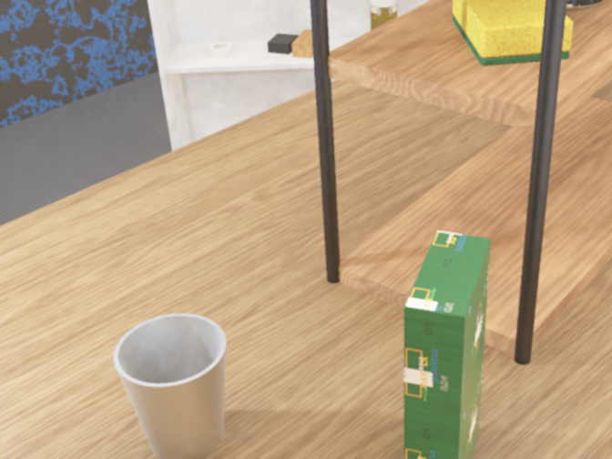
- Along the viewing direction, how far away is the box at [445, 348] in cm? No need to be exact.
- 51 cm
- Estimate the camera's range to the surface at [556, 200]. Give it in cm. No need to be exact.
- 89 cm
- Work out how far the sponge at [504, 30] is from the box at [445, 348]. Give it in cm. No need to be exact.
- 28 cm
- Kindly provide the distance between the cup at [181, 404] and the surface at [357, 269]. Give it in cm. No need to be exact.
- 26 cm
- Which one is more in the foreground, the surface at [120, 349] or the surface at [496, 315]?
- The surface at [120, 349]
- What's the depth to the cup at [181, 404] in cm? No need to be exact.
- 61 cm
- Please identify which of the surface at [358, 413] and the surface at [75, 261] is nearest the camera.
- The surface at [358, 413]
